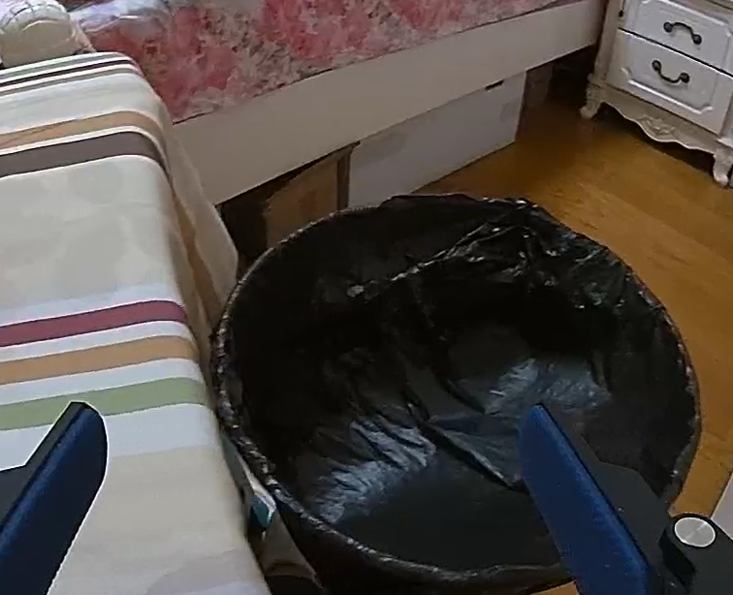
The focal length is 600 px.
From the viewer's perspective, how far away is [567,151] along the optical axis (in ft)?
5.268

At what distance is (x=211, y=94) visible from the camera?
79.3 cm

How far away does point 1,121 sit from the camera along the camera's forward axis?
1.090 ft

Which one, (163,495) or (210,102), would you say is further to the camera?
(210,102)

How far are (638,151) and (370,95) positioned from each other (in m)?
1.021

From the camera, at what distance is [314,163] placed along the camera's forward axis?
3.436ft

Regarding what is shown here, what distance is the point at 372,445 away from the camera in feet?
1.272

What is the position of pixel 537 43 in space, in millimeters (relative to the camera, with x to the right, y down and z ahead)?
(451, -642, 1395)

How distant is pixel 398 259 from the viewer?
15.99 inches

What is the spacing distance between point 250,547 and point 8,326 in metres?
0.130

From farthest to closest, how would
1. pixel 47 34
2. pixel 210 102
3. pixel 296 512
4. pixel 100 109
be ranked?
pixel 210 102, pixel 47 34, pixel 100 109, pixel 296 512

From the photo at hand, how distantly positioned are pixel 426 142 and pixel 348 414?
3.383 ft

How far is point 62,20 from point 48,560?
24.90 inches

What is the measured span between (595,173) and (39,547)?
1.648 meters

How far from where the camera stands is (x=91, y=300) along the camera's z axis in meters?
0.224

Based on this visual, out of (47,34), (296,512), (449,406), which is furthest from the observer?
(47,34)

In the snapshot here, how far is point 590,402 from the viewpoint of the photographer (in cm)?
36.3

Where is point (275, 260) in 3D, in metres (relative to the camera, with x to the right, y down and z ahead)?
(-0.054, -0.022, 0.354)

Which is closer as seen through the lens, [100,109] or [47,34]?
[100,109]

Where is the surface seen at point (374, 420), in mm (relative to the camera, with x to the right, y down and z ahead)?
(6, 82, 398)

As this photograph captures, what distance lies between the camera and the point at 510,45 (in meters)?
1.301

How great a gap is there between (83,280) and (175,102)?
59.7 cm

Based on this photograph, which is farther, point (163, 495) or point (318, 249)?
point (318, 249)
